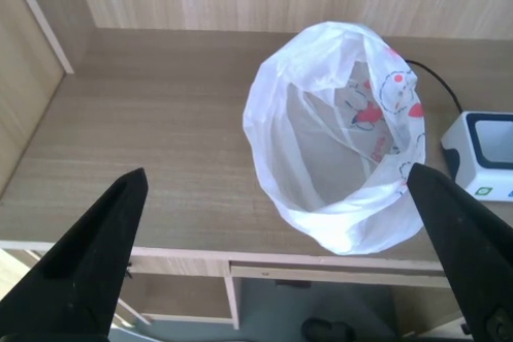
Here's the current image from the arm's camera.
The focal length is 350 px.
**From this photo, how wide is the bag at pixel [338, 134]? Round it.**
9 inches

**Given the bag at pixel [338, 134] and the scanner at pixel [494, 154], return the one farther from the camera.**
The bag

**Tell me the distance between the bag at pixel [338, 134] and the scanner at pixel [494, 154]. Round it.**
8 inches

